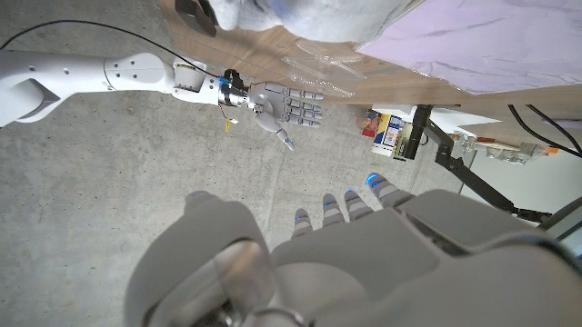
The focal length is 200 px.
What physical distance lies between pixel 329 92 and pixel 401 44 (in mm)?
163

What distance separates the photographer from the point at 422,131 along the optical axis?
69.7 cm

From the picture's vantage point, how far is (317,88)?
1.549 ft

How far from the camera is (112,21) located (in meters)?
0.724

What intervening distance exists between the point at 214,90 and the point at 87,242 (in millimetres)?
892

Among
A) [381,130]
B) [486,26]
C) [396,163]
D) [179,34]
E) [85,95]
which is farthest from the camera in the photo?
[396,163]

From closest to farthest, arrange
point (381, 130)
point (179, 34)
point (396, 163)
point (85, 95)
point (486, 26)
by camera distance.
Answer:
point (486, 26)
point (179, 34)
point (85, 95)
point (381, 130)
point (396, 163)

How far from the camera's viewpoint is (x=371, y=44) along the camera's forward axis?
0.353 meters

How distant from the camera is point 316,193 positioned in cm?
125.1

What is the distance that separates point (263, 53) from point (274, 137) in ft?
1.644

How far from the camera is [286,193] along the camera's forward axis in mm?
1172

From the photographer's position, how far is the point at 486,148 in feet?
4.161

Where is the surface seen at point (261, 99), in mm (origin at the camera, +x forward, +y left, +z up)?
(580, 88, 196)

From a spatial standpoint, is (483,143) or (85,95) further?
(483,143)

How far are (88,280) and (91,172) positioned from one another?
0.465m

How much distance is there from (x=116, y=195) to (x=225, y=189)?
0.442 metres

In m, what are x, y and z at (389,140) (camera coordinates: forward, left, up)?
(1.079, -0.522, 0.164)

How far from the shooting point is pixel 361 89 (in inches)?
26.26

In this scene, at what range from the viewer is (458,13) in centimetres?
23.5

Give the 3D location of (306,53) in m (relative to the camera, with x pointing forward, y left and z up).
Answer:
(0.486, -0.036, 0.267)

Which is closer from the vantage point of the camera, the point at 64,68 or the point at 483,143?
the point at 64,68

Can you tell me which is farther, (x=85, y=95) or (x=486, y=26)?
(x=85, y=95)

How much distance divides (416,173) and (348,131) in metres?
0.726
